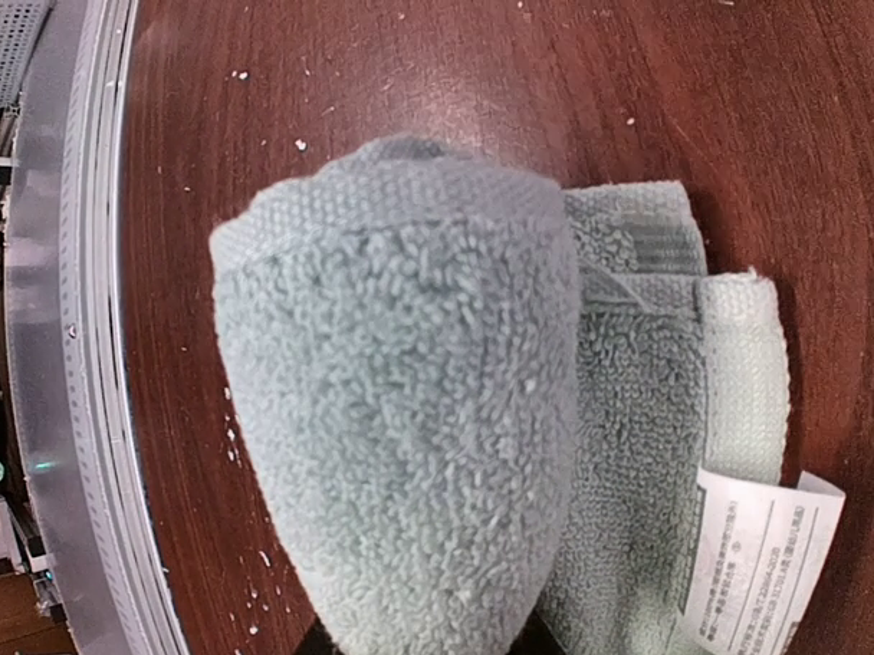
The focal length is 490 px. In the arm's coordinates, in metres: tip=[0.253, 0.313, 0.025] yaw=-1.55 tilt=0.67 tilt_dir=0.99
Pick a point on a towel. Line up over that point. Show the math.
Towel: pixel (396, 293)
Going straight down, the gripper lands at: (474, 564)
Offset right in the picture ≈ 0.019 m (measured parallel to the ground, though from here the point appears left of the landing spot)
Offset up in the picture ≈ 0.062 m
Picture right, in the arm's axes = (cos(yaw), sin(yaw)) = (cos(-1.55), sin(-1.55)) = (0.021, -1.000)
Picture up, in the arm's axes = (-sin(yaw), cos(yaw)) = (1.000, 0.021)
Move = offset right × picture right + offset up × picture up = 0.019 × (0.021, -1.000) + 0.062 × (1.000, 0.021) = (0.062, -0.018) m
Goal = tip + move = (0.253, 0.313) + (0.062, -0.018) = (0.315, 0.295) m
Distance to move = √(0.062² + (-0.018)²) = 0.065 m
Lined up before moving (within 0.02 m)? 0.065 ≥ 0.02, so no
